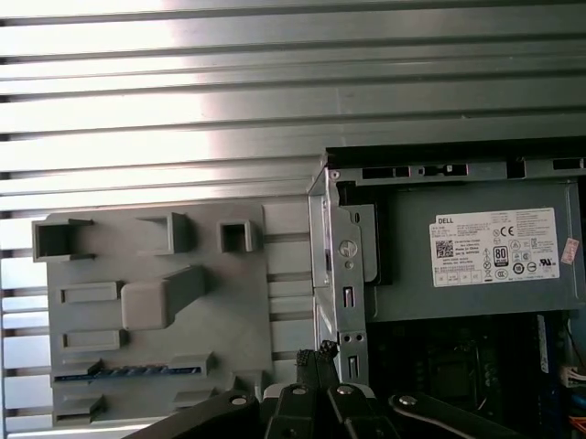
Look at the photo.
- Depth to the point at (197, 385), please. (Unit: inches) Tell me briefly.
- Measured from the camera, the point at (197, 385) is 14.0 in away.
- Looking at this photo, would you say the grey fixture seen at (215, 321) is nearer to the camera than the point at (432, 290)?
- No
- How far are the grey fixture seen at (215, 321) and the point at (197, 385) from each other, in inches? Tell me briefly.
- distance from the grey fixture seen at (215, 321) to the point at (197, 385) is roughly 2.6 in
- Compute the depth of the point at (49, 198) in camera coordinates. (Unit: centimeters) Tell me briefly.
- In camera coordinates, the point at (49, 198) has a depth of 36.7 cm.
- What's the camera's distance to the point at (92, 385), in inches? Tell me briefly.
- The point at (92, 385) has a depth from the camera of 14.0 in.
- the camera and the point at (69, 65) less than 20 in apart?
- Yes
